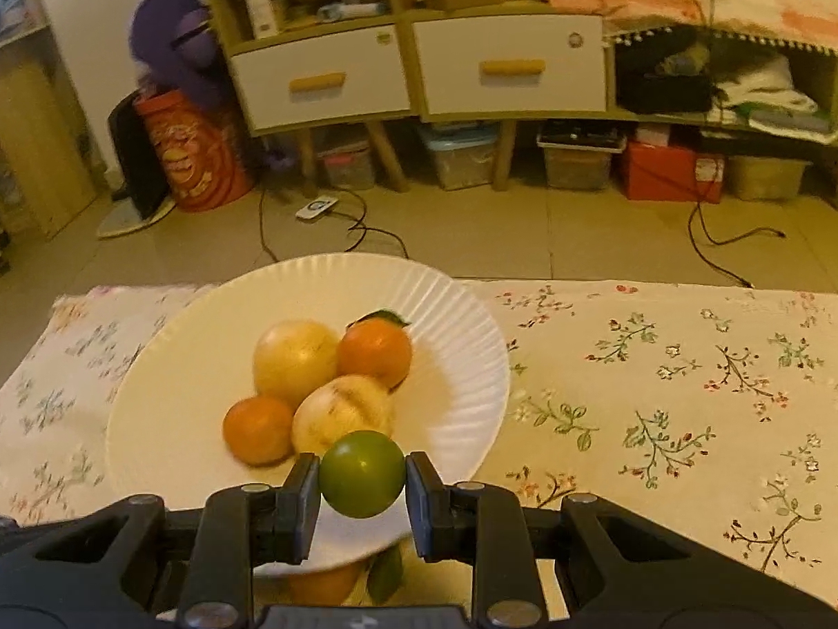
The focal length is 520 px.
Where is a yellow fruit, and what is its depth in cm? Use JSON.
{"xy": [295, 355], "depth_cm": 26.4}
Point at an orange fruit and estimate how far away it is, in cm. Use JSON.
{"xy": [256, 427], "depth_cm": 24.2}
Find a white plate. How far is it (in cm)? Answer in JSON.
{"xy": [164, 445], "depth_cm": 25.3}
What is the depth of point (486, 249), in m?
0.91
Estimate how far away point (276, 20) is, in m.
0.90
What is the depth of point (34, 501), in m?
0.27
